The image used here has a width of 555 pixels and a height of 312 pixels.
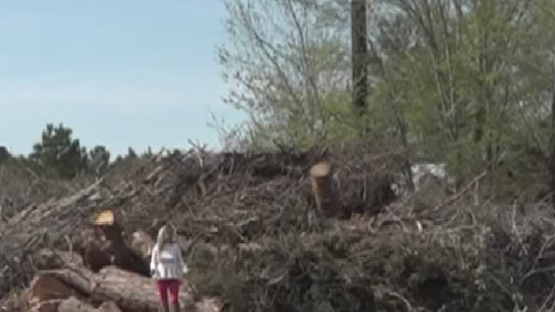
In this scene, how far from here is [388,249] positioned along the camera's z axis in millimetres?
17937

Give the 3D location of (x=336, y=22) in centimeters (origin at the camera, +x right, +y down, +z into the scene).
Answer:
(135, -306, 3078)

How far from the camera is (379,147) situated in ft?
75.7

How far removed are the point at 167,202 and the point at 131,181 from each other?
1014 millimetres

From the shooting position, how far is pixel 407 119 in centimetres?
2876

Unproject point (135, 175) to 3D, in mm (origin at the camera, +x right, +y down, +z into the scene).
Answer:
(-2307, 316, 21805)

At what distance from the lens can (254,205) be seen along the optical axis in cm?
1984

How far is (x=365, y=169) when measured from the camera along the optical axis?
21332 mm

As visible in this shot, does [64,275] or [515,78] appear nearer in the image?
[64,275]

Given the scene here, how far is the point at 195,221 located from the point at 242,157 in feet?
7.04

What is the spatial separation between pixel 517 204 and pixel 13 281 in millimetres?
7996

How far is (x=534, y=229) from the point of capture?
2013cm

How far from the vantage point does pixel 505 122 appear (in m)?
28.4

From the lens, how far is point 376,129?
28.9 m

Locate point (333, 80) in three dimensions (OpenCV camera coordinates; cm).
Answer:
(128, -172, 3076)

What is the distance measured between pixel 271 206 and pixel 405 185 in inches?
144

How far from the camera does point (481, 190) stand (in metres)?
24.2

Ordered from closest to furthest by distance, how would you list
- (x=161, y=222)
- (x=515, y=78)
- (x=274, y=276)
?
(x=274, y=276) → (x=161, y=222) → (x=515, y=78)

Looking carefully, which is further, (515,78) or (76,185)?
(515,78)

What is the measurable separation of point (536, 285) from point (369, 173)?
3304mm

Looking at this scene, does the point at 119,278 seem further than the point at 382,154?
No

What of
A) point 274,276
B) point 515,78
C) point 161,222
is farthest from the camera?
point 515,78

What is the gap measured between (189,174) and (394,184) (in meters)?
3.35
